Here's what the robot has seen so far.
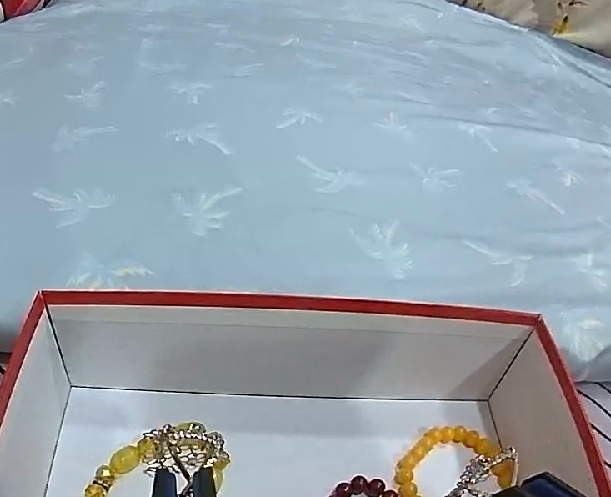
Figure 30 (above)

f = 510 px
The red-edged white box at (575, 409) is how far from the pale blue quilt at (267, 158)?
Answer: Roughly 0.251m.
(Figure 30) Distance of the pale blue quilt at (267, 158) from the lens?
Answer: That's 0.356m.
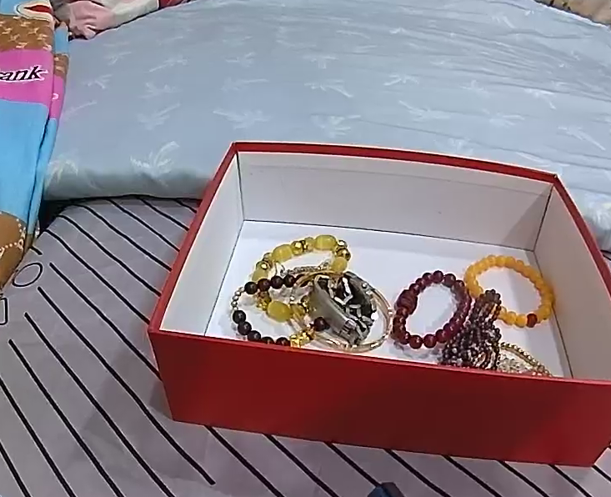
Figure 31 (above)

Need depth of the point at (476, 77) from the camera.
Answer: I'd say 0.582m.
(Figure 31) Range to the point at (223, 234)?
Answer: 0.330m from the camera.
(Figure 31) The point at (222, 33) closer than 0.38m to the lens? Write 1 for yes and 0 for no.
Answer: 0
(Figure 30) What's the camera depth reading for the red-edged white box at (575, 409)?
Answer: I'd estimate 0.191m.
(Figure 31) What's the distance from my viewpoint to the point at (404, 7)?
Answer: About 0.877m.
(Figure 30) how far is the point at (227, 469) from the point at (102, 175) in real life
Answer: It's about 0.205m.
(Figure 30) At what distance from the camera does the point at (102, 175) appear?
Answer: Approximately 0.312m.
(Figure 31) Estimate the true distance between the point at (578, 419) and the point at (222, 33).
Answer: ~0.661m
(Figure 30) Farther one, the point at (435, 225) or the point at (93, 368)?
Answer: Probably the point at (435, 225).
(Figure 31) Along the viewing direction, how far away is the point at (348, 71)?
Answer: Estimated at 0.557m.
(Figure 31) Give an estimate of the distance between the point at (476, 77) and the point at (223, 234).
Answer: My estimate is 0.420m.
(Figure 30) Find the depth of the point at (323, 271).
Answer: Its depth is about 0.273m.
